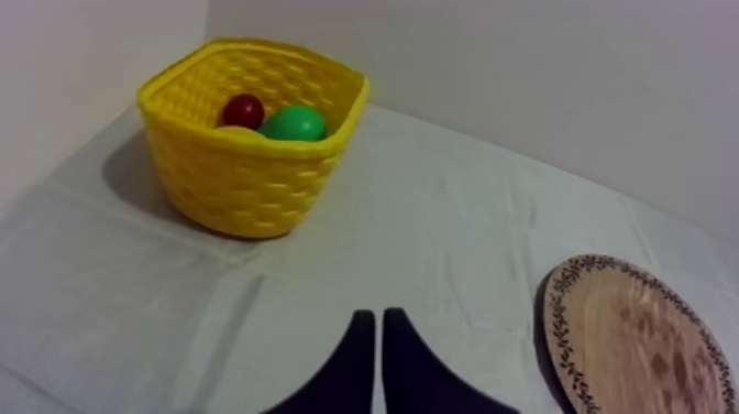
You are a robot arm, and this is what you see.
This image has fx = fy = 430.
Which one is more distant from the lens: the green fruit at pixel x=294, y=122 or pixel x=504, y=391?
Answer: the green fruit at pixel x=294, y=122
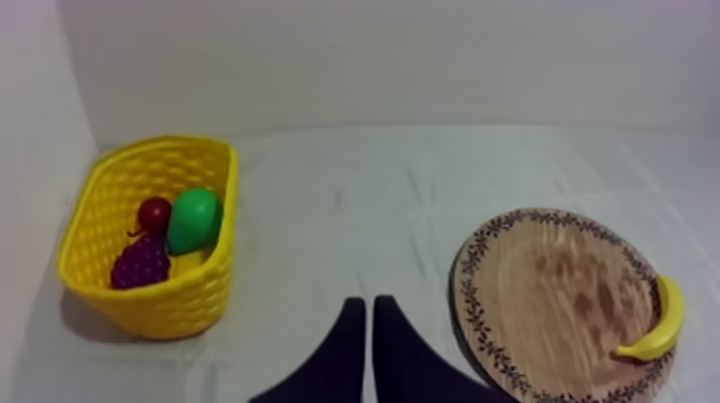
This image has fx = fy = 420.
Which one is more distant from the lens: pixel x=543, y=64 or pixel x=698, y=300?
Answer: pixel x=543, y=64
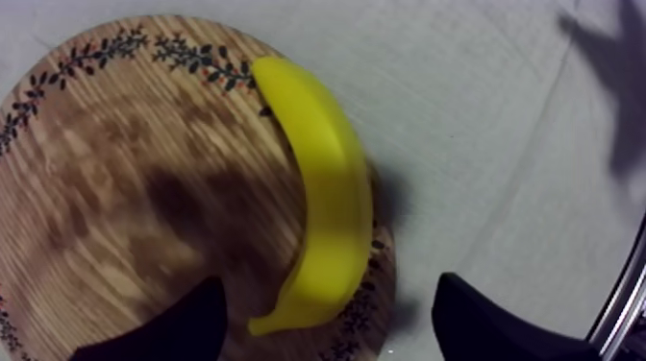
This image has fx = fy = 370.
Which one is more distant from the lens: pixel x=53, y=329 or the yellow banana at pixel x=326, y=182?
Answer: pixel x=53, y=329
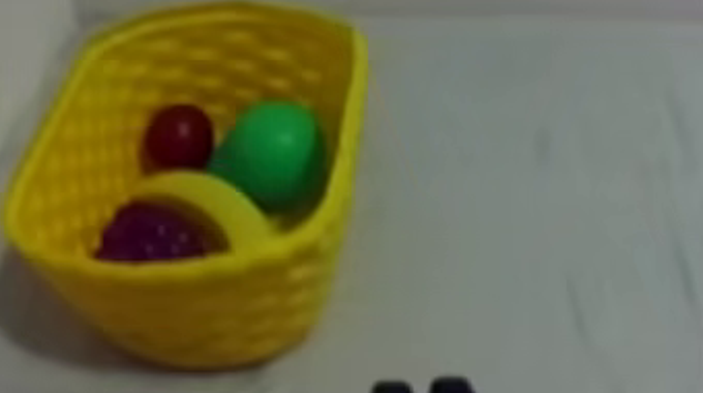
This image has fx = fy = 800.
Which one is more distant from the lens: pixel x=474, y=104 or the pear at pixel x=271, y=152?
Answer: pixel x=474, y=104
